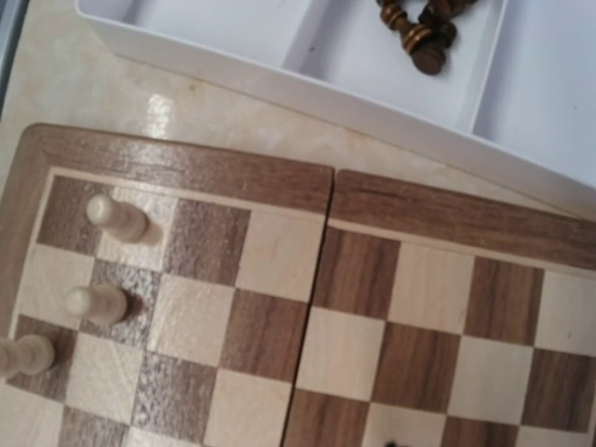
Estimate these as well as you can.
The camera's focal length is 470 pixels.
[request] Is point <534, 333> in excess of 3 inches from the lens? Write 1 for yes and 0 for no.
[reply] 1
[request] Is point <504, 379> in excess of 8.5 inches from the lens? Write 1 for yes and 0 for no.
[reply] 0
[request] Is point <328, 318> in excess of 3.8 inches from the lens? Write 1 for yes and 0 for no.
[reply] 1
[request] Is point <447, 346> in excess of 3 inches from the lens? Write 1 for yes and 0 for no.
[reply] 1
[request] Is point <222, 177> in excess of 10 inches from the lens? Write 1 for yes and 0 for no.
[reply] 0
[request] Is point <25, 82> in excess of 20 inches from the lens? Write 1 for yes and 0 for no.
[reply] 0
